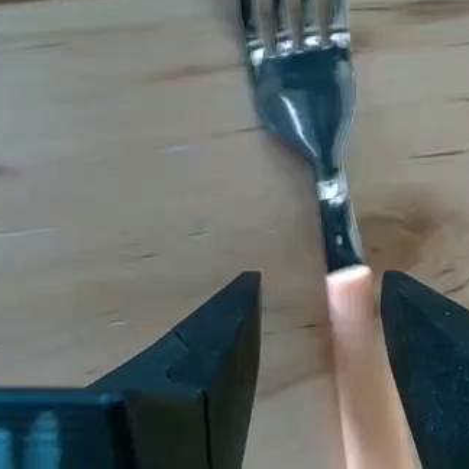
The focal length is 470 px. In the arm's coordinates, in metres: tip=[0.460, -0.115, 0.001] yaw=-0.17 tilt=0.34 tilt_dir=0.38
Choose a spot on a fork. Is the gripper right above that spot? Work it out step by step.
Fork: at (307, 86)
Spot straight below the gripper: (312, 281)
Gap right in the image ~ -0.005 m
Gap up in the image ~ 0.047 m
Image right, in the arm's axes = (cos(yaw), sin(yaw)) = (cos(-0.17), sin(-0.17)) = (0.986, -0.169)
Image up, in the arm's axes = (-sin(yaw), cos(yaw)) = (0.169, 0.986)
Move = gap right * image right + gap up * image up = -0.005 * (0.986, -0.169) + 0.047 * (0.169, 0.986) = (0.003, 0.047) m
Goal = tip + move = (0.460, -0.115) + (0.003, 0.047) = (0.463, -0.068) m
Length of the move = sqrt(0.003**2 + 0.047**2) = 0.047 m
Lined up (within 0.02 m)? 0.047 >= 0.02, so no
